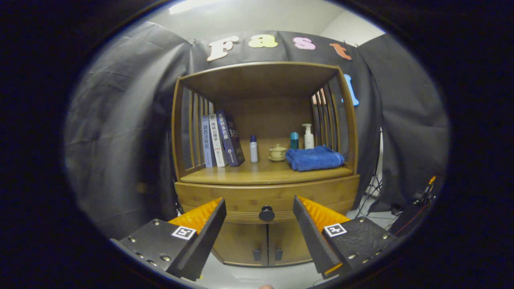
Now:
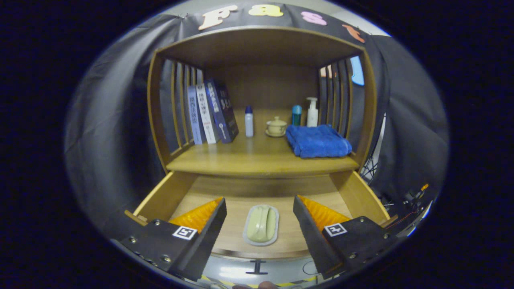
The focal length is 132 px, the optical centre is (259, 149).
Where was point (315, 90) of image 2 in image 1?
[310, 117]
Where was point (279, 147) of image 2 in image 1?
[280, 167]
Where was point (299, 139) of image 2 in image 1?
[296, 157]
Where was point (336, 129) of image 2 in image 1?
[330, 147]
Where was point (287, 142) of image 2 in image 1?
[287, 163]
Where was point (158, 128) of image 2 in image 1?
[178, 145]
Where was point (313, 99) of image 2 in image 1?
[308, 125]
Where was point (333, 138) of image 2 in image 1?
[327, 153]
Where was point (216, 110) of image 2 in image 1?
[225, 138]
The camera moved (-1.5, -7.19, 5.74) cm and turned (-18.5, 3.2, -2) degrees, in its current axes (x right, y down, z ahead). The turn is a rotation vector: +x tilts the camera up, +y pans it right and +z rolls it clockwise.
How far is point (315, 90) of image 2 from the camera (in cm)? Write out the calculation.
In image 1: (310, 117)
Lens distortion: too large to triangulate
Depth ≈ 52.1 cm
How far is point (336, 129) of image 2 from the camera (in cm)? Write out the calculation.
In image 1: (330, 147)
Lens distortion: too large to triangulate
Depth ≈ 42.0 cm
